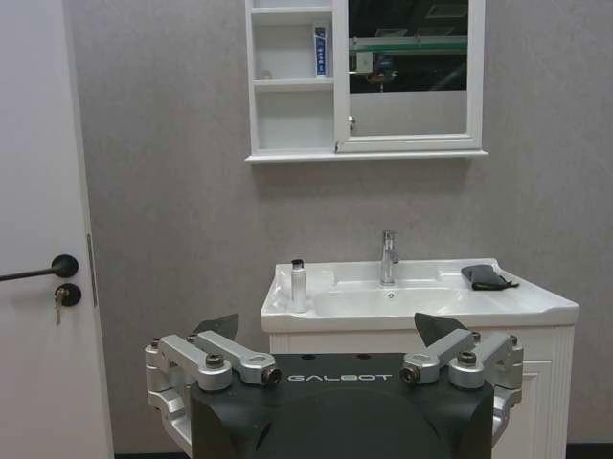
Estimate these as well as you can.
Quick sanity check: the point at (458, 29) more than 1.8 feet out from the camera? yes
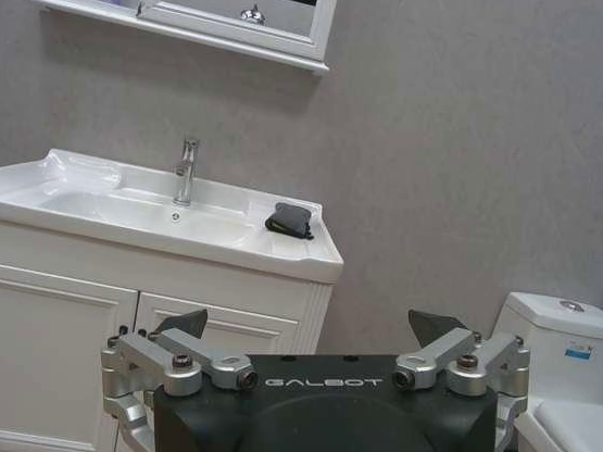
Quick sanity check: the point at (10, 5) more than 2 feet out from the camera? yes
